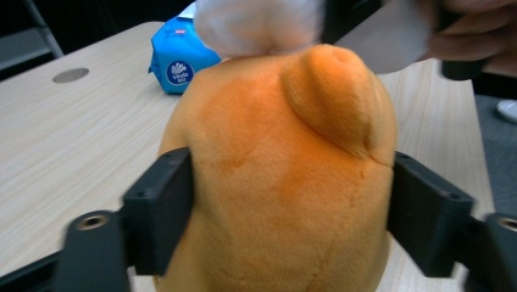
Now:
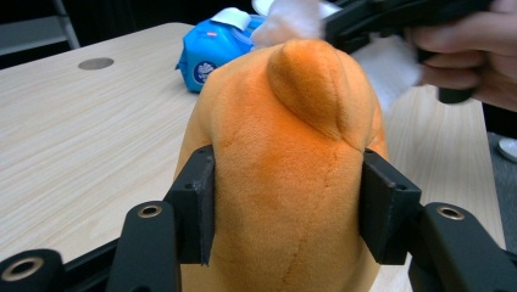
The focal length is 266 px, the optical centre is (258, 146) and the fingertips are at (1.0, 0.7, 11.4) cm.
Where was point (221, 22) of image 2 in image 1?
[188, 18]
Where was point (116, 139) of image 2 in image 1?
[93, 153]
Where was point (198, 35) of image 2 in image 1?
[166, 35]
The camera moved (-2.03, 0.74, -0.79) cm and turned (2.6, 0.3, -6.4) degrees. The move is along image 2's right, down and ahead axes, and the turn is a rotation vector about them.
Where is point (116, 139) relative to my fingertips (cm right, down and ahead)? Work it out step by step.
Same point in image 1: (93, 153)
Lens distortion: small
Without the rotation = (93, 153) rotated by (-2.6, -0.3, 6.4) degrees = (91, 147)
Shift in x = 91 - 116 = -25 px
Pixels from centre = 91 - 258 = -167 px
Depth = (focal length * move right - pixels from centre * move ahead) / shift = (266 * (-2.03) - (-167) * (-0.79)) / (-25) = (-539.98 - 131.93) / (-25) = -671.91 / (-25) = 26.9 cm
Right of the camera = (x - centre x) * depth / focal length = (116 - 258) * 26.9 / 266 = -14.4 cm
Down from the camera = (y - centre y) * depth / focal length = (139 - 146) * 26.9 / 266 = -0.7 cm
From the fingertips = (right, down, depth) - fingertips = (-14.4, -0.7, 26.9) - (1.0, 0.7, 11.4) = (-15.4, -1.4, 15.5) cm
Is that point where the fingertips would close? no
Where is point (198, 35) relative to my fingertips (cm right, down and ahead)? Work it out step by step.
Same point in image 1: (166, 35)
Lens distortion: small
Without the rotation = (166, 35) rotated by (-2.6, -0.3, 6.4) degrees = (178, 39)
Shift in x = 178 - 198 = -20 px
Pixels from centre = 178 - 258 = -80 px
Depth = (focal length * move right - pixels from centre * move ahead) / shift = (266 * (-2.03) - (-80) * (-0.79)) / (-20) = (-539.98 - 63.2) / (-20) = -603.18 / (-20) = 30.2 cm
Right of the camera = (x - centre x) * depth / focal length = (198 - 258) * 30.2 / 266 = -6.8 cm
Down from the camera = (y - centre y) * depth / focal length = (35 - 146) * 30.2 / 266 = -12.6 cm
From the fingertips = (right, down, depth) - fingertips = (-6.8, -12.6, 30.2) - (1.0, 0.7, 11.4) = (-7.8, -13.3, 18.8) cm
Is that point where the fingertips would close? no
